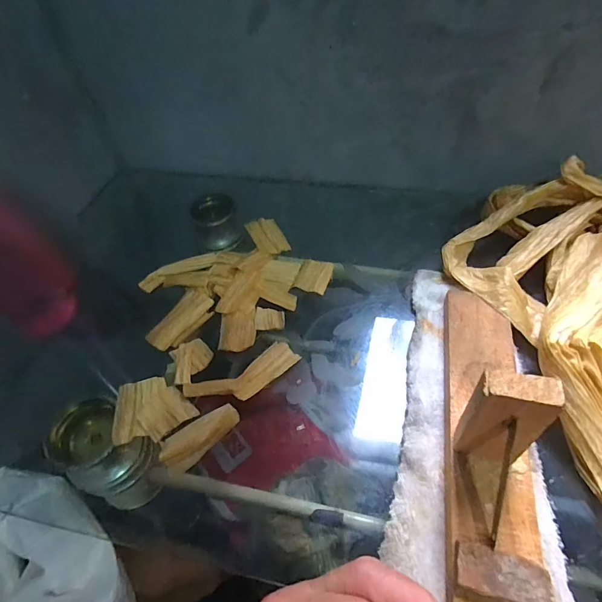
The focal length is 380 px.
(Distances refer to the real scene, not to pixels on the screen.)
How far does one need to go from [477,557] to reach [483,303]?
230 mm

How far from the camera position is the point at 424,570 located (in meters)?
0.27

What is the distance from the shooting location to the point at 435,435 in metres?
0.33

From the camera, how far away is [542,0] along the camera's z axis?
1.262 feet

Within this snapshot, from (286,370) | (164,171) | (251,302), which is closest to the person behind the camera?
(286,370)

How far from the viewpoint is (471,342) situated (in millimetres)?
368

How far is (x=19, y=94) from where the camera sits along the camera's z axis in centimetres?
46.5

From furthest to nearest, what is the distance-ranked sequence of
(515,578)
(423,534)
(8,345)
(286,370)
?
(8,345)
(286,370)
(423,534)
(515,578)

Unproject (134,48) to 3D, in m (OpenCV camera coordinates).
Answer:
(-0.218, -0.330, 0.502)

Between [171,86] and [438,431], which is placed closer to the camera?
[438,431]

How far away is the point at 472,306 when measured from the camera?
39.3cm

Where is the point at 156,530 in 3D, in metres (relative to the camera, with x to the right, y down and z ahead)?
(-0.210, 0.335, 0.559)

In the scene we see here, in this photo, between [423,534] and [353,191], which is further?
[353,191]

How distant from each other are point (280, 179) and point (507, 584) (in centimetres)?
52.8

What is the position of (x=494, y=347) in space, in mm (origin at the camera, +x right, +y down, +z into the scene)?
(182, 44, 362)

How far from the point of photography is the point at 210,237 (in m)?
0.59

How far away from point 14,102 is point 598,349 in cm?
66.1

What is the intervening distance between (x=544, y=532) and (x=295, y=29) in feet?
1.80

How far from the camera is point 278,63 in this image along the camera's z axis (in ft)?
1.58

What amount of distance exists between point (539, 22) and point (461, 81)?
8.5 centimetres

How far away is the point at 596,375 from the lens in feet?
1.01

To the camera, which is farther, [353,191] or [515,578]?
[353,191]

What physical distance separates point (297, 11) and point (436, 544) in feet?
1.77
